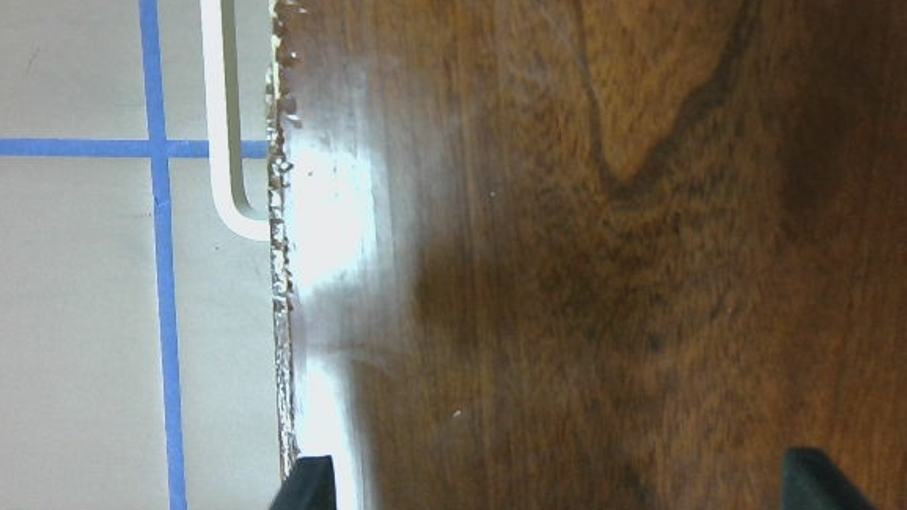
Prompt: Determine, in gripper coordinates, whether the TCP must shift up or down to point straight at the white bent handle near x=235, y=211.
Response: Up.

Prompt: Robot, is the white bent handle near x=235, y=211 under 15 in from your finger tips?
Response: Yes.

